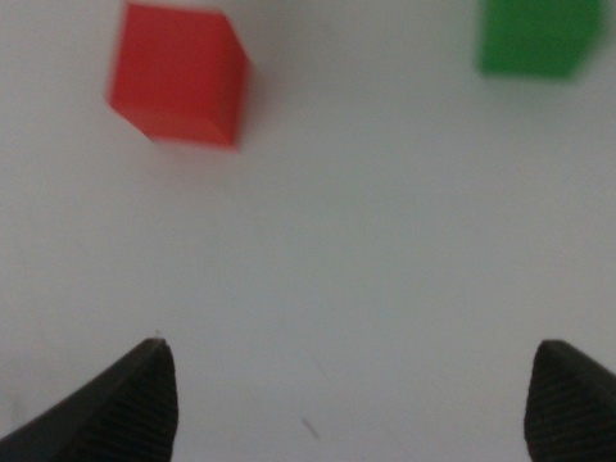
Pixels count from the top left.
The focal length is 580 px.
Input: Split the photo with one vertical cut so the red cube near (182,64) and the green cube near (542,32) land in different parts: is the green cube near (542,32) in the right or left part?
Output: right
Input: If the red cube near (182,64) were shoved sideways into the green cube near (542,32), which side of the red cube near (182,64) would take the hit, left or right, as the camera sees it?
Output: right
